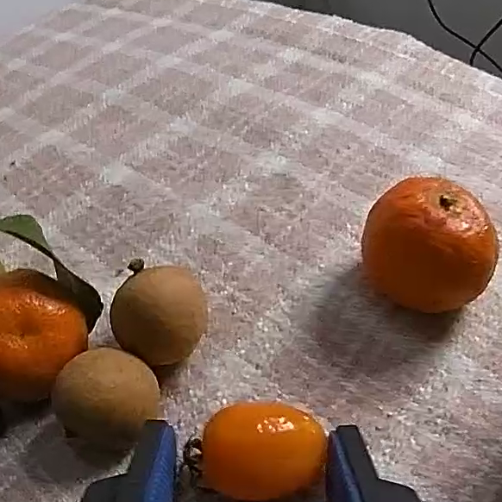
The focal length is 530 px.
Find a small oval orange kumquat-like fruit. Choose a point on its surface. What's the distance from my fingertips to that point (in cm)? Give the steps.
Where the fingertips would meet: at (249, 449), depth: about 12.9 cm
Small oval orange kumquat-like fruit: at (258, 450), depth: about 11.3 cm
Ahead = object depth - fingertip depth = 11.3 - 12.9 = -1.6 cm
Right of the fingertips: about 0.2 cm
Down from the fingertips: about -0.4 cm
Straight-line distance = sqrt(ahead^2 + right^2 + down^2) = sqrt((-1.6)^2 + 0.2^2 + (-0.4)^2) = 1.7 cm
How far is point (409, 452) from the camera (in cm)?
12.6
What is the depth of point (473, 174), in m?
0.187
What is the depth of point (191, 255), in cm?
17.4
